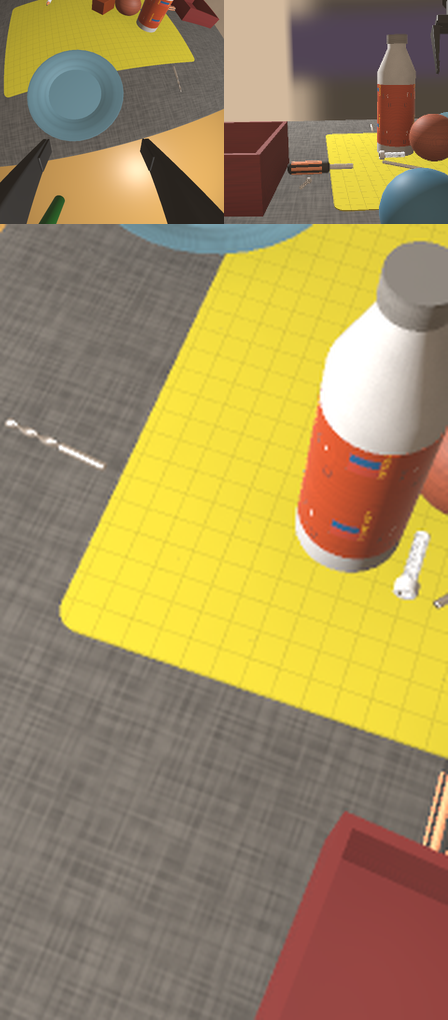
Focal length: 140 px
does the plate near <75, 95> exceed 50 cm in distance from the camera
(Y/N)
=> N.
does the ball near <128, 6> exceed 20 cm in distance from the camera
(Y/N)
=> Y.
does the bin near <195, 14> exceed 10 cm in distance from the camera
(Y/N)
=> Y.
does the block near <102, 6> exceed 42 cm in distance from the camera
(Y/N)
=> N.
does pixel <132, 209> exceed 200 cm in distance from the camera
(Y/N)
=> N.
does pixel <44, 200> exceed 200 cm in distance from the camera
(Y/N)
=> N.
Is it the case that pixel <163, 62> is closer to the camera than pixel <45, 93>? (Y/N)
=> N.
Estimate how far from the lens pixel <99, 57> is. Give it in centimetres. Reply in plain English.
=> The camera is 24.0 cm from pixel <99, 57>.
